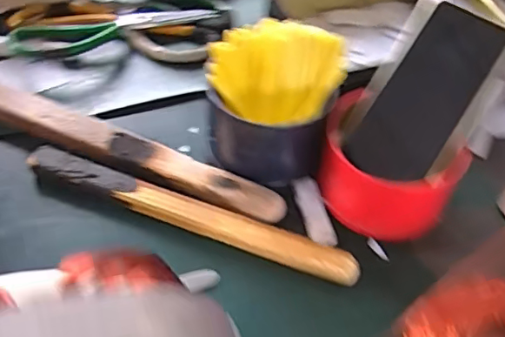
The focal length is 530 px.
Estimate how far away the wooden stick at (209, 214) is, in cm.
40.1
